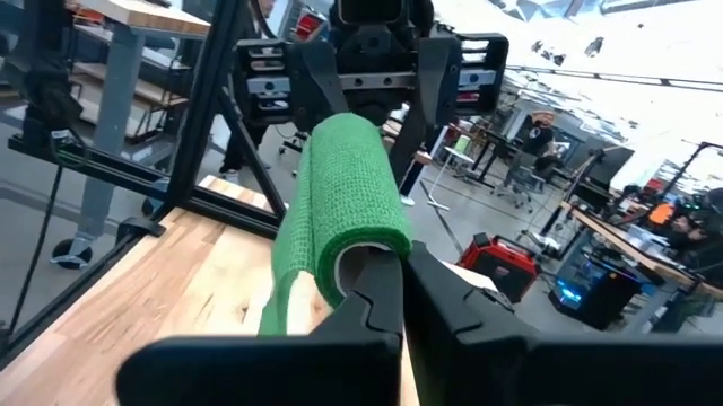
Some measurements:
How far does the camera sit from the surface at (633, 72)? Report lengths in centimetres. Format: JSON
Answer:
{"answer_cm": 446}
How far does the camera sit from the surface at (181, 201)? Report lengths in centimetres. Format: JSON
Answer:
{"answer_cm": 68}
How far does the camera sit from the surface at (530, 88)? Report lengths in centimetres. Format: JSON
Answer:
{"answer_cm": 518}
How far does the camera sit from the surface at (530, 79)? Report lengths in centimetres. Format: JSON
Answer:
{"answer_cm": 518}
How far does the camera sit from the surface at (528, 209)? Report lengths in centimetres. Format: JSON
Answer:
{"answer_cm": 508}
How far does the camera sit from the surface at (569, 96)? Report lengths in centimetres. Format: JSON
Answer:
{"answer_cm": 492}
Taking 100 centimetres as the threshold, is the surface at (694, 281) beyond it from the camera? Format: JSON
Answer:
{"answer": true}
